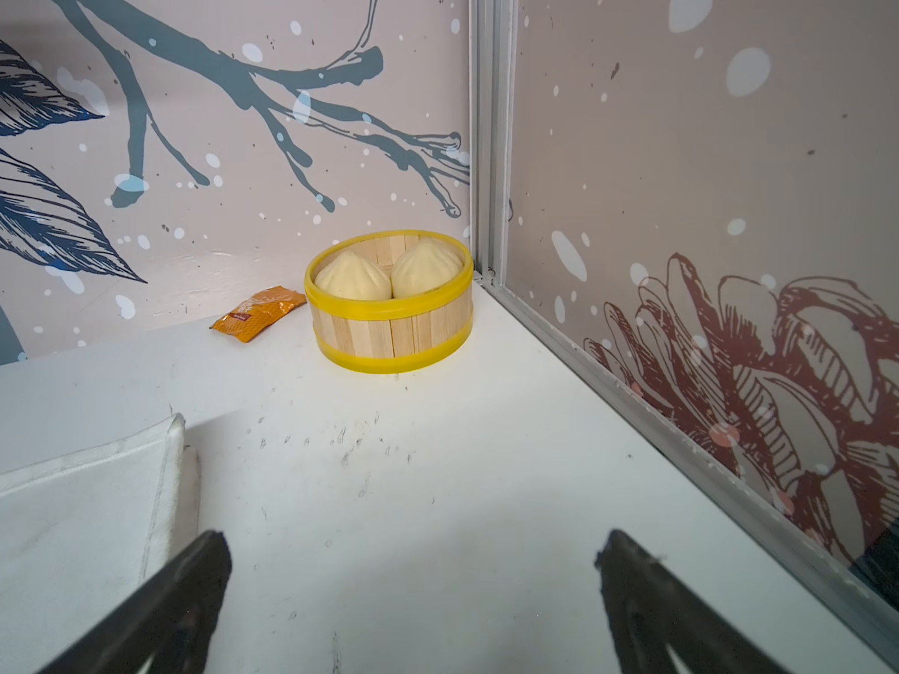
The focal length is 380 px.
Input: The orange snack packet at (270,305) would fall on which page of a book spread, right or left, if the image is printed mirrored?
Output: Right.
Input: From the camera's view, which side of the orange snack packet at (270,305), right or left, is farther from the gripper?
Output: Left.
